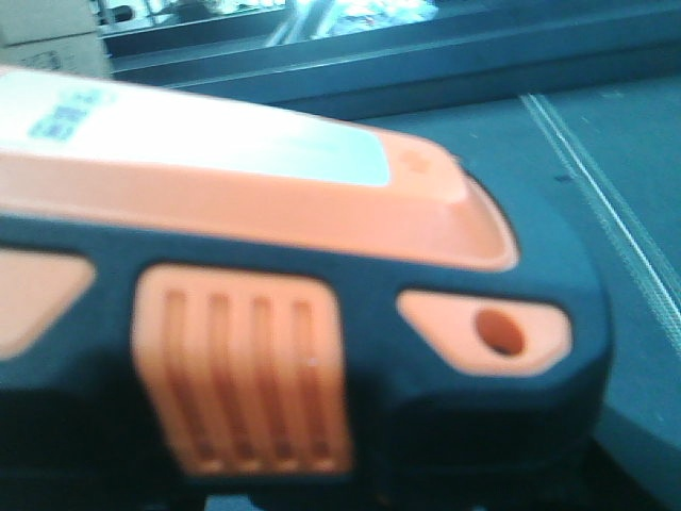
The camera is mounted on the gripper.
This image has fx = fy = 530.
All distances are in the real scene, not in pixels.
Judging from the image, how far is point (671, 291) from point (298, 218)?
About 387 mm
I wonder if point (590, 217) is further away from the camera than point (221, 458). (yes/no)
Yes
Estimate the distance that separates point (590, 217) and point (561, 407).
About 440 mm
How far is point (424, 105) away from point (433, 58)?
About 62 mm
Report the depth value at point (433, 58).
About 667 mm
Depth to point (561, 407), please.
About 57 mm
